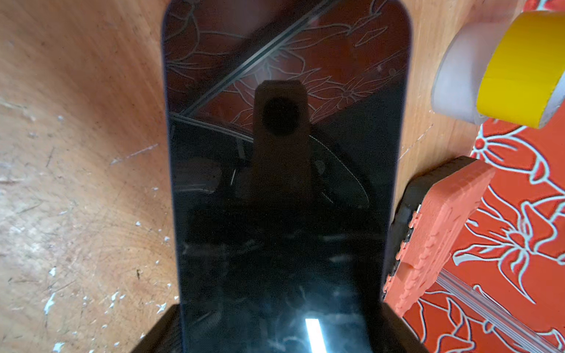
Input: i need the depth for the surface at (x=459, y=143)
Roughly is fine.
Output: Depth: 416 millimeters.
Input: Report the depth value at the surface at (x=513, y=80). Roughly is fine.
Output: 214 millimeters, roughly.
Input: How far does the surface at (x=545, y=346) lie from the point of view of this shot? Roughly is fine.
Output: Roughly 625 millimeters from the viewpoint.
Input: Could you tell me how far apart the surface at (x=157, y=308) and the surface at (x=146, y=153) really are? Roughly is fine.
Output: 105 millimeters
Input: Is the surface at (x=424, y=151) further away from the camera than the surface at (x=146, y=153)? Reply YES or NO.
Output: YES
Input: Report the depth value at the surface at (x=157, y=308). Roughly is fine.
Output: Depth: 162 millimeters.
